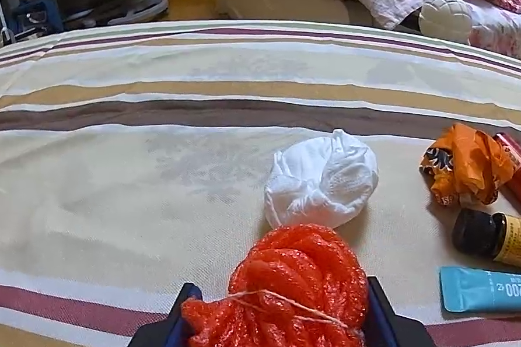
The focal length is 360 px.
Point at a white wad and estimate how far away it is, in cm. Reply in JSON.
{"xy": [321, 180], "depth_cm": 13.8}
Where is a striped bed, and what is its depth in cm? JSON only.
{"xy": [98, 172], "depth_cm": 18.6}
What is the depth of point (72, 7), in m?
2.04
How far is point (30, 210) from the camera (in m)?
0.17
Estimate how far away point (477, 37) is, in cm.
55.6
